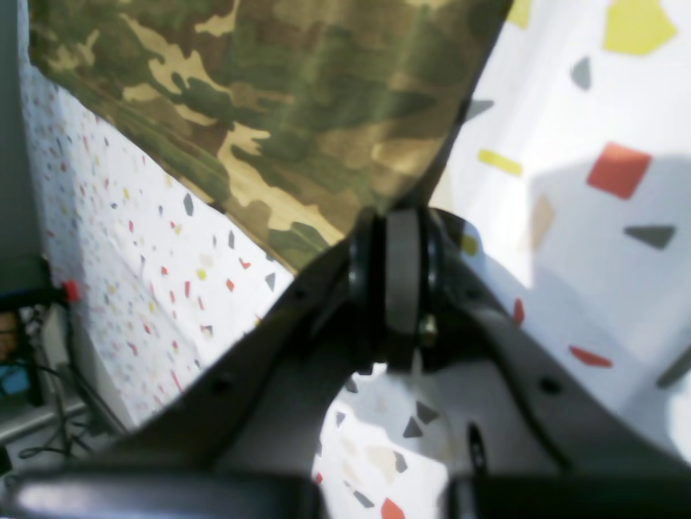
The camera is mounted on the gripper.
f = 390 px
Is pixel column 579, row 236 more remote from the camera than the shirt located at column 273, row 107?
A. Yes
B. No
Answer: B. No
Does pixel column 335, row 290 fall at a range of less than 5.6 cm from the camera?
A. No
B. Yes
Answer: A. No
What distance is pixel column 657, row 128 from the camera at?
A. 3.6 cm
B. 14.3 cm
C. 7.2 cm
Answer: C. 7.2 cm
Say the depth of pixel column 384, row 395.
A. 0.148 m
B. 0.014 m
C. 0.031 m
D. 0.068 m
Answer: A. 0.148 m
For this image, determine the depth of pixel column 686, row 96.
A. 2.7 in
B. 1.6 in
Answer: A. 2.7 in
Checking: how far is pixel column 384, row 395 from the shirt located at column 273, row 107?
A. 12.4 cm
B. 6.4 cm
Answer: A. 12.4 cm
